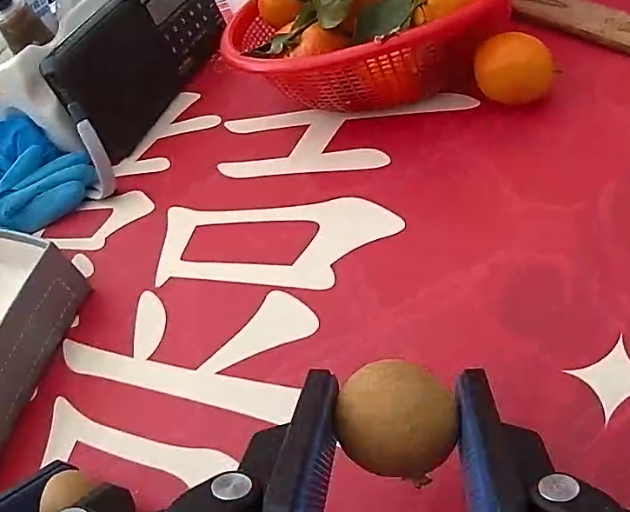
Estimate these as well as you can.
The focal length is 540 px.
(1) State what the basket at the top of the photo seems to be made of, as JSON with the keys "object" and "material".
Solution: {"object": "basket", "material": "plastic"}
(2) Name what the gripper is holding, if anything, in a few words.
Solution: A small, round, brown fruit
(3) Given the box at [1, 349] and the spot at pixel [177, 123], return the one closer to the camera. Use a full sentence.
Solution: Between the box at [1, 349] and the spot at pixel [177, 123], the one closer to the camera is the box at [1, 349].
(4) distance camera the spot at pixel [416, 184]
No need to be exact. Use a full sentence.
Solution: Measured from the camera, the spot at pixel [416, 184] is 218 mm away.
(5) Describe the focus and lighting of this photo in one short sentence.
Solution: The photo is evenly lit but slightly soft, with little fine detail.
